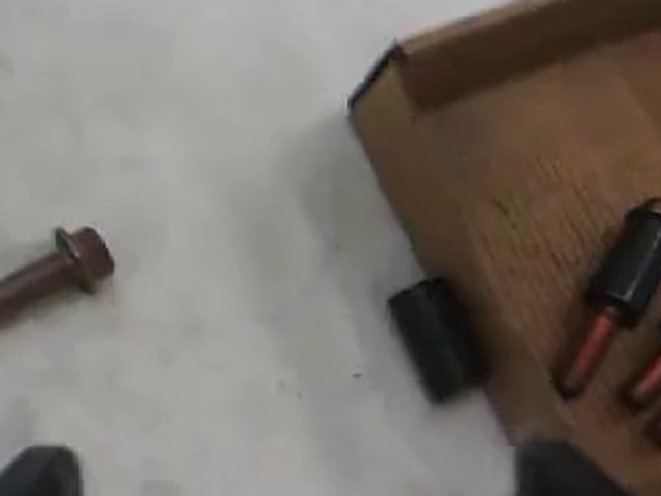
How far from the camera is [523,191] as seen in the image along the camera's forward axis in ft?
1.079

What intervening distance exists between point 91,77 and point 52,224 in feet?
0.156

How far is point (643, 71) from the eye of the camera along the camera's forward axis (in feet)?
1.192

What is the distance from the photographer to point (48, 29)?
294 millimetres

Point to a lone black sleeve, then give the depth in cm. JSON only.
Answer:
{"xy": [434, 339], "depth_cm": 28.7}

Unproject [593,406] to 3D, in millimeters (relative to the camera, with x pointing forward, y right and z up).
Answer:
(312, 80, -48)

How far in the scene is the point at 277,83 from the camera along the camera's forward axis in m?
0.314

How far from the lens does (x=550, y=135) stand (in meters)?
0.340

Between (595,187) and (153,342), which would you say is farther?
(595,187)

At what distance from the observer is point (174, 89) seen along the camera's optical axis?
0.301 m

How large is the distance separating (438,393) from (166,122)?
111mm

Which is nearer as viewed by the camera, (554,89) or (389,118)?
(389,118)

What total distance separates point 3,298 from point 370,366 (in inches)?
4.11

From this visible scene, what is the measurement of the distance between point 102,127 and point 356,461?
0.119 m

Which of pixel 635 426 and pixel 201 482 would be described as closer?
pixel 201 482

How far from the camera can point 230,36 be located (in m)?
0.314

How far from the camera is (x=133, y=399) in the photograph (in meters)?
0.267

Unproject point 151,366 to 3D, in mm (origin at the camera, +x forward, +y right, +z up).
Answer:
(271, -48, -32)
